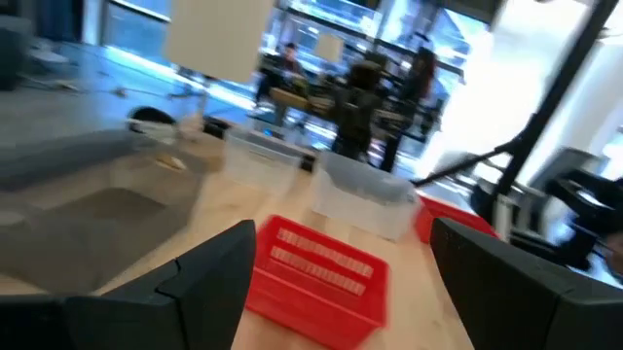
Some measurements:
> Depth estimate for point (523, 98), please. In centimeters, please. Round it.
Looks like 373 centimeters.
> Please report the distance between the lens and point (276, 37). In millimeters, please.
4334 millimeters from the camera.
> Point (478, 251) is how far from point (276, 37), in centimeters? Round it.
roughly 472 centimeters
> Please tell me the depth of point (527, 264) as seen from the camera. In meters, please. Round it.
0.07 meters.
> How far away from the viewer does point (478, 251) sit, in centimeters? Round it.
Maybe 8 centimeters.
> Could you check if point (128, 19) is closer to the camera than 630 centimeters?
Yes.
